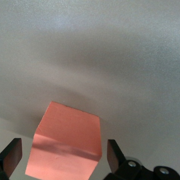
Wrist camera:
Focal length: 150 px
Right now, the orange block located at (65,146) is 41 mm from the gripper tips.
